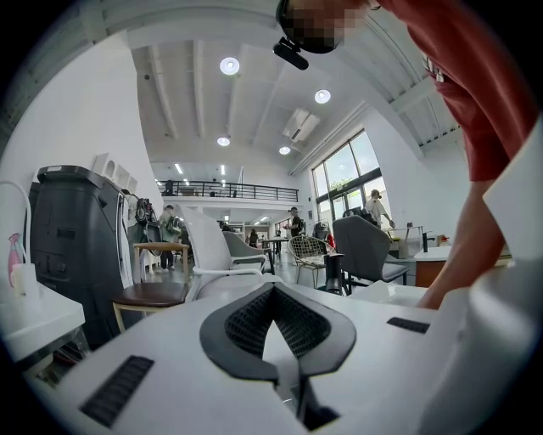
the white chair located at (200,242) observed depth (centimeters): 56.9
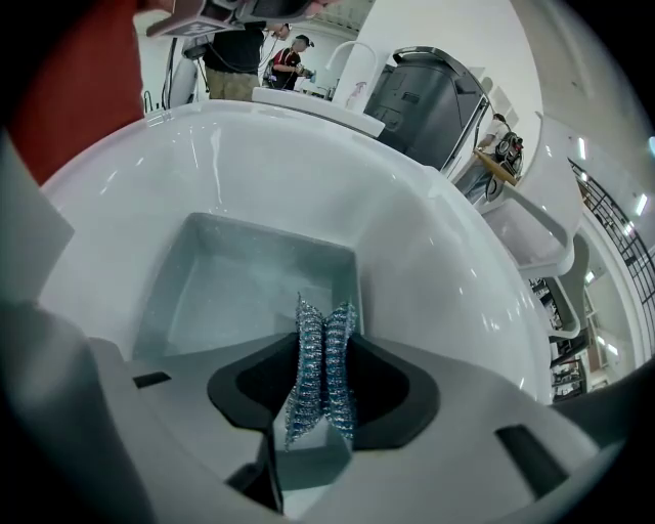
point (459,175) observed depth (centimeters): 77.0
